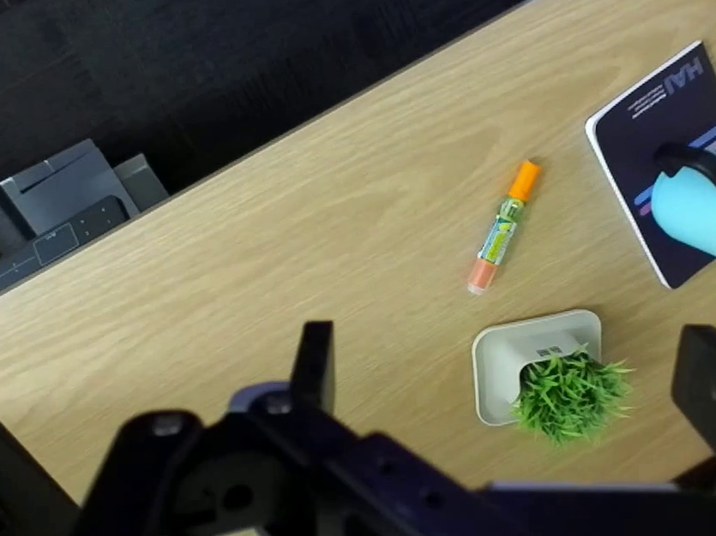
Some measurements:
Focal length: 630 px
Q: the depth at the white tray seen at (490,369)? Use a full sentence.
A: Looking through the camera, the white tray seen at (490,369) is about 0.641 m away.
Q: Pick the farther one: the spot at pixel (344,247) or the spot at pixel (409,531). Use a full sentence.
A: Ranking the spot at pixel (344,247) and the spot at pixel (409,531) by depth, the farther comes out as the spot at pixel (344,247).
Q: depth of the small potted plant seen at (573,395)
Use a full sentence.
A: The depth of the small potted plant seen at (573,395) is 0.571 m.
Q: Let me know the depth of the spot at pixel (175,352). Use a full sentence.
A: From the viewpoint of this photo, the spot at pixel (175,352) is 0.585 m away.
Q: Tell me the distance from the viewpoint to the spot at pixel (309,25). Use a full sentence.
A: The distance from the camera to the spot at pixel (309,25) is 1.309 m.
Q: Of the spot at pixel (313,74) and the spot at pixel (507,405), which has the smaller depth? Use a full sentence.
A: Between the spot at pixel (507,405) and the spot at pixel (313,74), the nearer to the camera turns out to be the spot at pixel (507,405).
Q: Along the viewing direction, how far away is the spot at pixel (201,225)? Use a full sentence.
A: The camera is separated from the spot at pixel (201,225) by 0.554 m.
